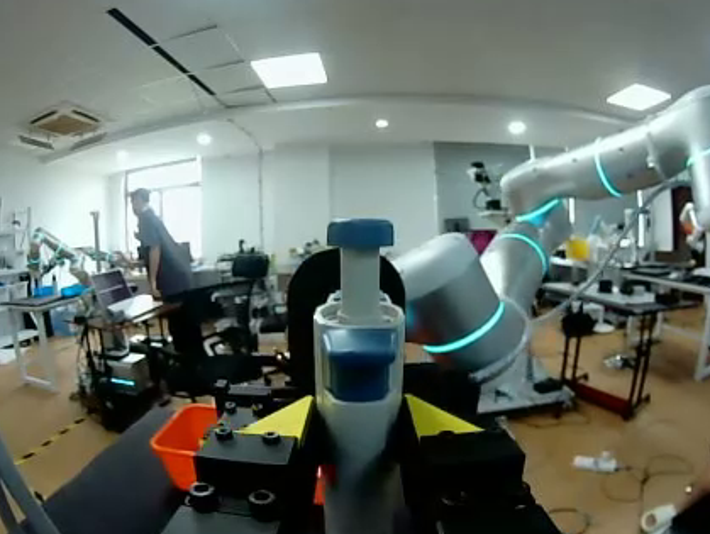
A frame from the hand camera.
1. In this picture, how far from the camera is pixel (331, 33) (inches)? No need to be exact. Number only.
90
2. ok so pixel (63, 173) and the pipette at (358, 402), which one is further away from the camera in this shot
pixel (63, 173)
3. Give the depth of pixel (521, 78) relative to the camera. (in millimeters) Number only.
2986
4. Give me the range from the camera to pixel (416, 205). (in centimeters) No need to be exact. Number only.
525
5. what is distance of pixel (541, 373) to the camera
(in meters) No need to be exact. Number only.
2.23
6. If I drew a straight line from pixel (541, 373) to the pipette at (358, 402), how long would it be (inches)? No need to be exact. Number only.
102
